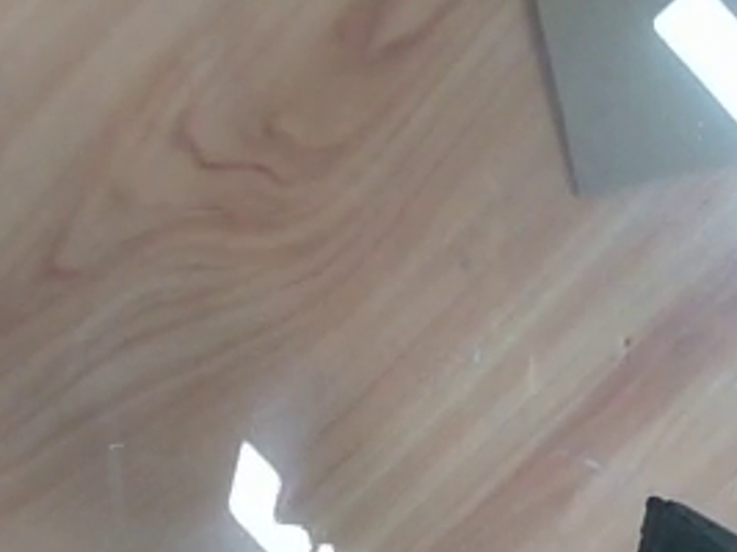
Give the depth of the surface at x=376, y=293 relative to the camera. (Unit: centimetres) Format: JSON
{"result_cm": 26.0}
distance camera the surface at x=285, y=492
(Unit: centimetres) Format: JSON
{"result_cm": 26.0}
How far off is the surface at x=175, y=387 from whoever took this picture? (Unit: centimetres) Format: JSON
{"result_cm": 26.1}
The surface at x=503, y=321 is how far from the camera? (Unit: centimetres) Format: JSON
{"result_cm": 25.8}
